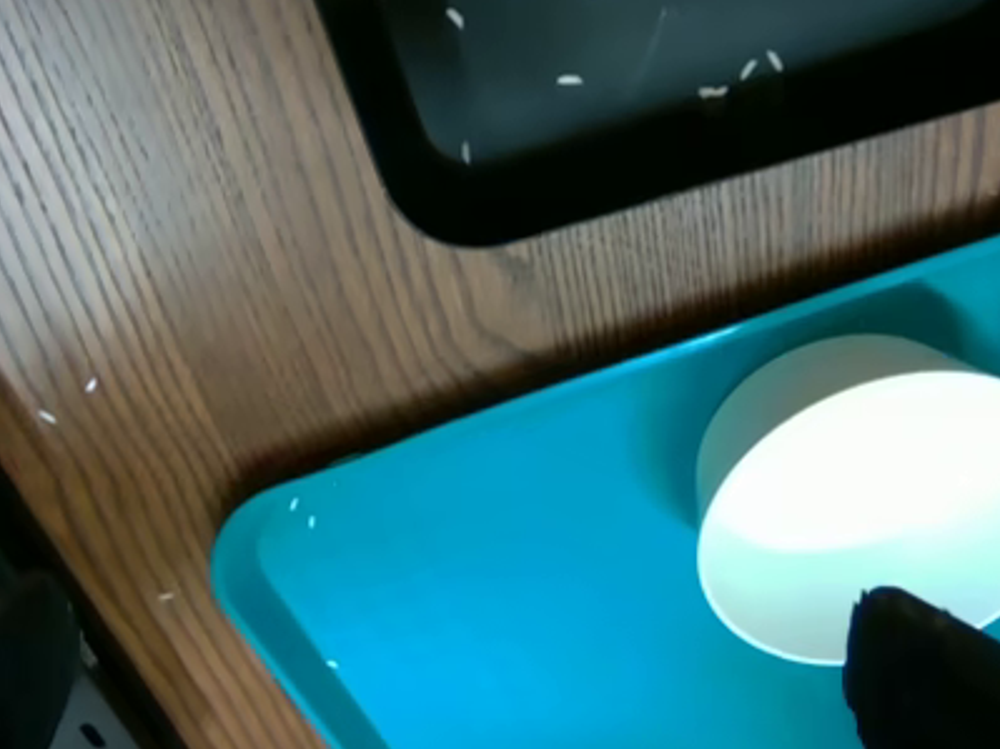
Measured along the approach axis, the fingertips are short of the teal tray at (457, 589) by 18 cm.
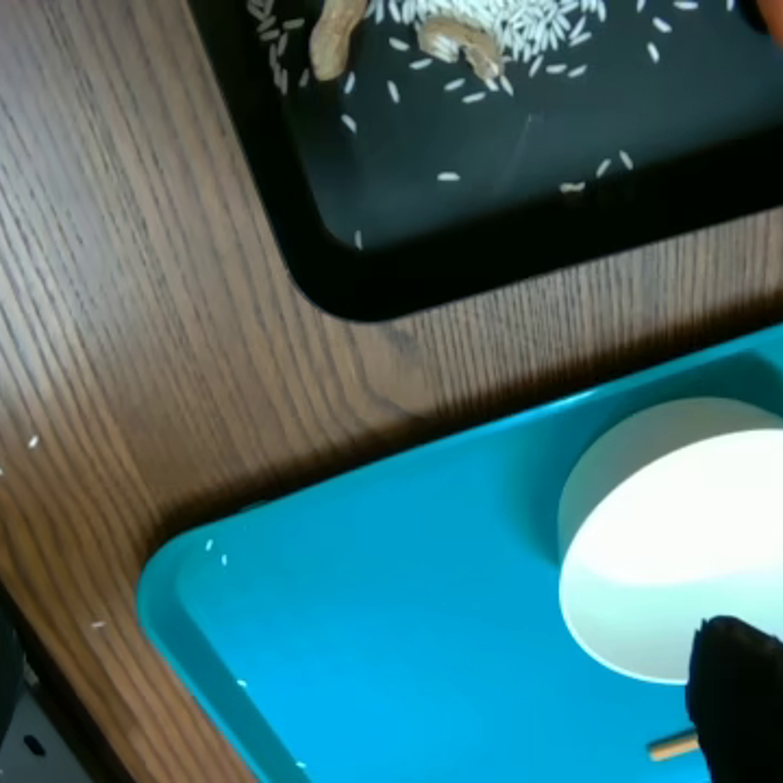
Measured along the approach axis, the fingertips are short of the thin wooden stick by 18 cm.
